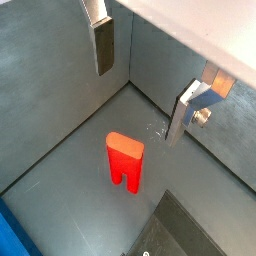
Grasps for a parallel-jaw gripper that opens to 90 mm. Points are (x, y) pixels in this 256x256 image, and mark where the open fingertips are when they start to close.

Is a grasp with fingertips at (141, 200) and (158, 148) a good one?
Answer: No

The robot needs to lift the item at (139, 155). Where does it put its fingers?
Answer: [[107, 180], [135, 138]]

